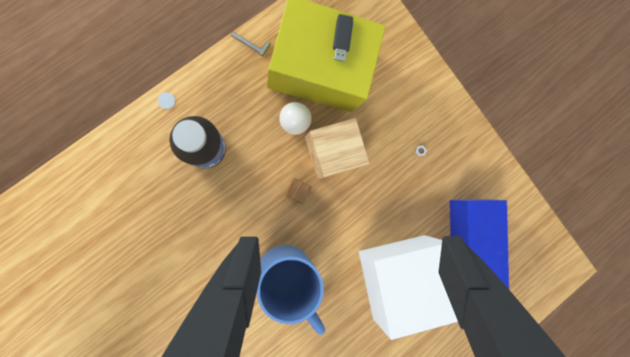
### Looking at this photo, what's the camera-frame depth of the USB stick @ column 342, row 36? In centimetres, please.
~46.1 centimeters

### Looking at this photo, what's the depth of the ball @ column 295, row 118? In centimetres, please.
~50.6 centimeters

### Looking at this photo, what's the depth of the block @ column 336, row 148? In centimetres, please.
~49.4 centimeters

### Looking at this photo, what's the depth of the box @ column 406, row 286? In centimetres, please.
~47.9 centimeters

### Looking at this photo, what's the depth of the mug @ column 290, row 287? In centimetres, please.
~53.5 centimeters

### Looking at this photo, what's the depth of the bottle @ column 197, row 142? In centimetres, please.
~40.6 centimeters

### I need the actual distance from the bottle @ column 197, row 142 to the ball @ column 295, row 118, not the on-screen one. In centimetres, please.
~13.9 centimeters

